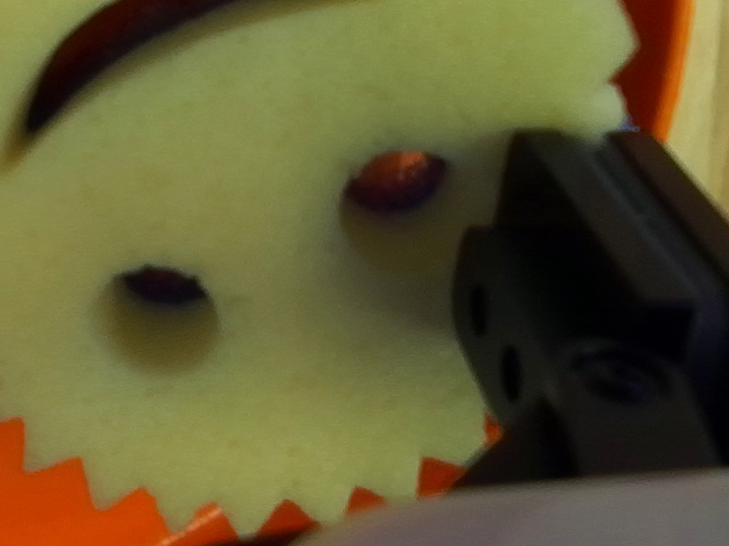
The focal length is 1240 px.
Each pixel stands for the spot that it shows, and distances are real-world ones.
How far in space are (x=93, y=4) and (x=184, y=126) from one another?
19 millimetres

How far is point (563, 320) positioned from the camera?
0.134m

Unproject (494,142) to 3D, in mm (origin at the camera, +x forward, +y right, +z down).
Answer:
(159, 15, -16)

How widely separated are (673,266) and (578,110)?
33mm

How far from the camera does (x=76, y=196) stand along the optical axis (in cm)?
15.4

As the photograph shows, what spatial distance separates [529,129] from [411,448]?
1.97 inches

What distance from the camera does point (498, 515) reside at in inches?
3.19

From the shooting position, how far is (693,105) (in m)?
0.240

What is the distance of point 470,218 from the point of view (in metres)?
0.165

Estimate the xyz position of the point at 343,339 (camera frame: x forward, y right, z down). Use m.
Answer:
(0.171, -0.003, 0.009)

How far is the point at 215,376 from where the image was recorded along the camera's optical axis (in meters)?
0.172

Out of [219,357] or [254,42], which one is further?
[219,357]

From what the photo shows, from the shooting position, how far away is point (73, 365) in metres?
0.167

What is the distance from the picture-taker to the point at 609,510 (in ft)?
0.272

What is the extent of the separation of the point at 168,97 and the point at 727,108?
0.127 metres

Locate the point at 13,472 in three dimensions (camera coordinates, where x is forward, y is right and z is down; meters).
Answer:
(0.233, -0.067, 0.039)

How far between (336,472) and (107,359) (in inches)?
1.47

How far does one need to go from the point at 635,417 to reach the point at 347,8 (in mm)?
60

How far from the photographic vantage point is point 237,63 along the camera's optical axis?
14.9cm
